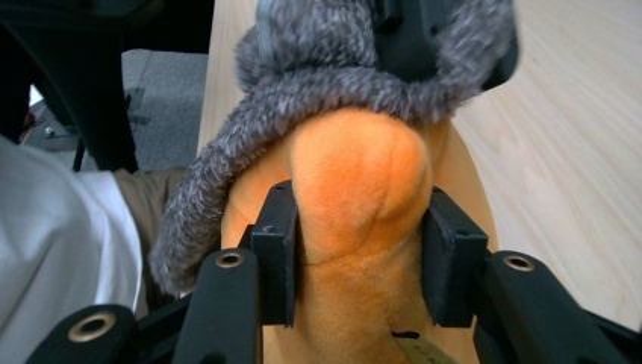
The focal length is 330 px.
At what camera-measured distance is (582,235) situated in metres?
0.216

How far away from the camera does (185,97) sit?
4.506ft

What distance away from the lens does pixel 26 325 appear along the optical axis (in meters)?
0.206

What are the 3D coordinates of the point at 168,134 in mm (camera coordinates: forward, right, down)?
(1236, -573, -179)

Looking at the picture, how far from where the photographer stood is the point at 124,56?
1.560 meters

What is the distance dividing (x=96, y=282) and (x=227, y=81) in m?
0.205

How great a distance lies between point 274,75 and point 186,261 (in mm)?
86

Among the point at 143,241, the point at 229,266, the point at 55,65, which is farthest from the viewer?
the point at 55,65

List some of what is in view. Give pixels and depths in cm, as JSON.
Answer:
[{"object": "orange toy", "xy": [356, 175], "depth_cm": 7.4}, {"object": "grey cloth", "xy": [326, 69], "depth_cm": 10.3}]

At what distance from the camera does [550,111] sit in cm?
29.7

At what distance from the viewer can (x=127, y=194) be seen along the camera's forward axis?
31.7cm

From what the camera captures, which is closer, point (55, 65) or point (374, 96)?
point (374, 96)

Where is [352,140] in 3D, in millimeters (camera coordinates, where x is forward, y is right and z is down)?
(90, 9, -11)

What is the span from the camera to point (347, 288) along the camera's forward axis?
0.078 meters

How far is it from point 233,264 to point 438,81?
6.8 centimetres

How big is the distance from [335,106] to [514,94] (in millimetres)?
285

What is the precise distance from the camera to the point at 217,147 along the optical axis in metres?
0.111

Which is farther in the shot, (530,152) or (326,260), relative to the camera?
(530,152)
